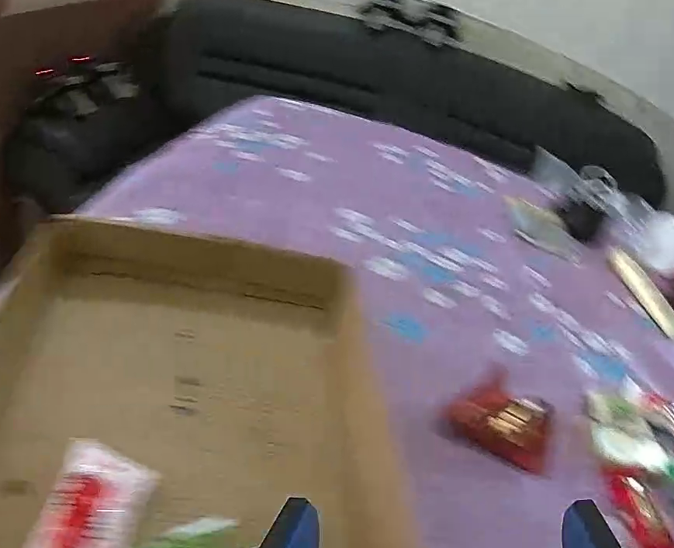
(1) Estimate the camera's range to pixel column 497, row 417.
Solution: About 0.25 m.
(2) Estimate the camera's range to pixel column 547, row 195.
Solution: About 0.67 m.
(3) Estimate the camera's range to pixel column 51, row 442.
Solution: About 0.19 m.
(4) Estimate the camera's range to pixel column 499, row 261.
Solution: About 0.45 m.
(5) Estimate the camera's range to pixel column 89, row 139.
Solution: About 1.11 m.
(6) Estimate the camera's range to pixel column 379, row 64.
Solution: About 1.41 m.
